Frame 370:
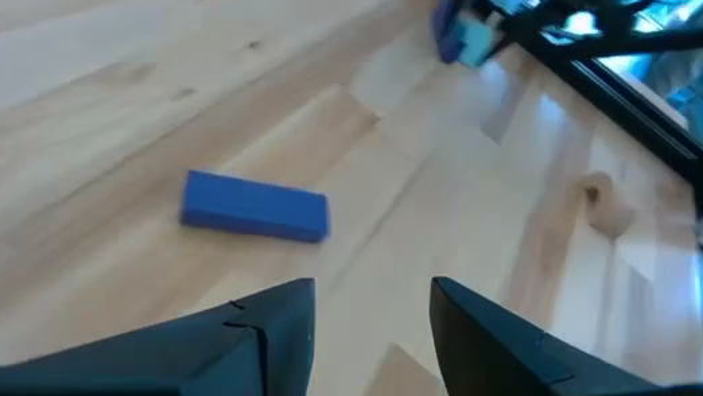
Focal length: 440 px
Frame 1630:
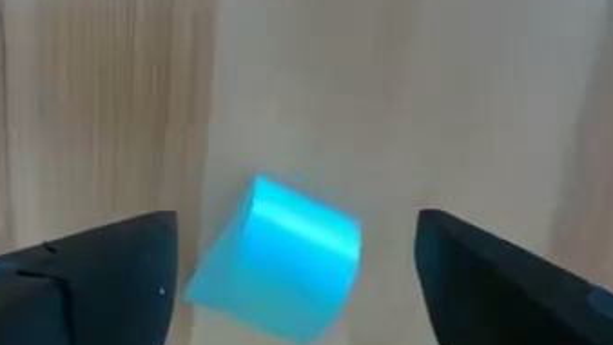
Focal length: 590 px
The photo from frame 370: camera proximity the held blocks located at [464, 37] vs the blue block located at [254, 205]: blue block
